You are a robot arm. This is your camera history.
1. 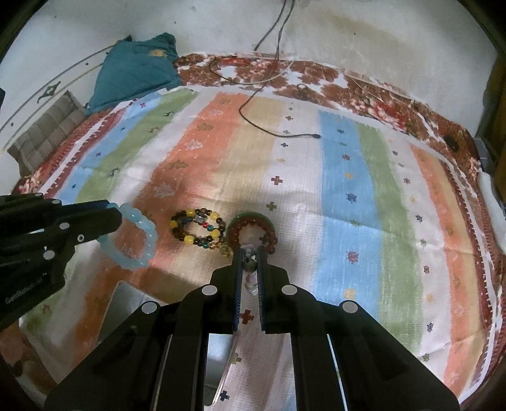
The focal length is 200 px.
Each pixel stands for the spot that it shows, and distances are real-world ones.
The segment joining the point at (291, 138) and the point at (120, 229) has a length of 39.2 cm.
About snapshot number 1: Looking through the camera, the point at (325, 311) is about 6.6 cm away.
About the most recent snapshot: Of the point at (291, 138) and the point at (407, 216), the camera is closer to the point at (407, 216).
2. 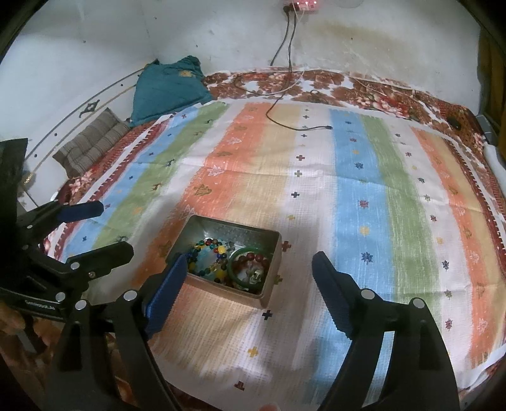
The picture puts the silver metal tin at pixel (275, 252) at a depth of 23.3 cm.
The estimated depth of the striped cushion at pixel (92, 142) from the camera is 60.8 cm.
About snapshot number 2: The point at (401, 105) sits 58.5 cm from the camera.
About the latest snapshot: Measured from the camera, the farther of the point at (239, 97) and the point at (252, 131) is the point at (239, 97).
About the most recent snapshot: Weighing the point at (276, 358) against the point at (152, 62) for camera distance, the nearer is the point at (276, 358).
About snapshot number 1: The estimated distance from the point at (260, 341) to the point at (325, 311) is 17.9 cm.
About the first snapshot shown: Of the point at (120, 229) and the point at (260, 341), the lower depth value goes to the point at (260, 341).
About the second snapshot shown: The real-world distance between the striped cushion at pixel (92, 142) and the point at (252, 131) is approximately 71.7 cm.
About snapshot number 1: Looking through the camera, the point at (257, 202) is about 31.3 cm away.
